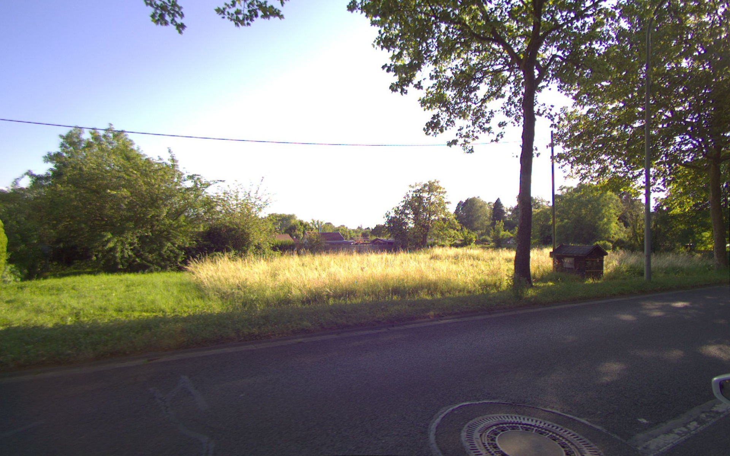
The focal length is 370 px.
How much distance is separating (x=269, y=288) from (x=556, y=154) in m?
18.0

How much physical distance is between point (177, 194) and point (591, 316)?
87.7 ft

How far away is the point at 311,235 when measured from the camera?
147 feet

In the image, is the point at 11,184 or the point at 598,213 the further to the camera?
the point at 598,213

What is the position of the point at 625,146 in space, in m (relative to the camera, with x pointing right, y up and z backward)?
(11.80, 3.72, -17.13)

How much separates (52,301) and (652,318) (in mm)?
16974

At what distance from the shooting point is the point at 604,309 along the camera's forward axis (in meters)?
7.71

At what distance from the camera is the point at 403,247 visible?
5391 centimetres

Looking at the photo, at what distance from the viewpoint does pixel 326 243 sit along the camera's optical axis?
49339 millimetres

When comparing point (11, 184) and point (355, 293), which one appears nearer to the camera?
point (355, 293)

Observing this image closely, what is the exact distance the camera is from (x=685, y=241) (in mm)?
41085

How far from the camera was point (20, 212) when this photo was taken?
83.8 feet

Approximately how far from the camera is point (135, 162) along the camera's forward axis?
25.5 metres

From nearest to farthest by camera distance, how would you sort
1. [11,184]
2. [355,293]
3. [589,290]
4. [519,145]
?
[589,290] → [519,145] → [355,293] → [11,184]

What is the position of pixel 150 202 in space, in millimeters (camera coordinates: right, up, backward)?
(-15042, 1873, -25875)

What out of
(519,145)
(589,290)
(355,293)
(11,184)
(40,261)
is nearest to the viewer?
(589,290)

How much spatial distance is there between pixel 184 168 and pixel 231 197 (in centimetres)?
548

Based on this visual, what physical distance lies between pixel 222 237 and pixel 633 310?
29.3 meters

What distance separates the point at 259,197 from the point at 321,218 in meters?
36.5

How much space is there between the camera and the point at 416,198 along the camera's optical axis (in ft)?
188

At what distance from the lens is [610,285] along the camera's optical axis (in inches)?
397

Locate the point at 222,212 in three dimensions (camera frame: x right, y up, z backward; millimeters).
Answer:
(-12122, 1495, -31377)
